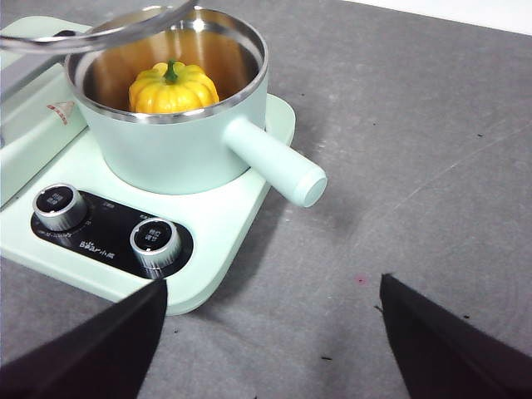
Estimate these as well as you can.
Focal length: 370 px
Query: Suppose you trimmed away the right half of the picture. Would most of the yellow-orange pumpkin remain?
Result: Yes.
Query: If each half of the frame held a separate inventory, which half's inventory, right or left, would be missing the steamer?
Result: Right.
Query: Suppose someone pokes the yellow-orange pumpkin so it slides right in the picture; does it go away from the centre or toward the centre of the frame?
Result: Toward the centre.
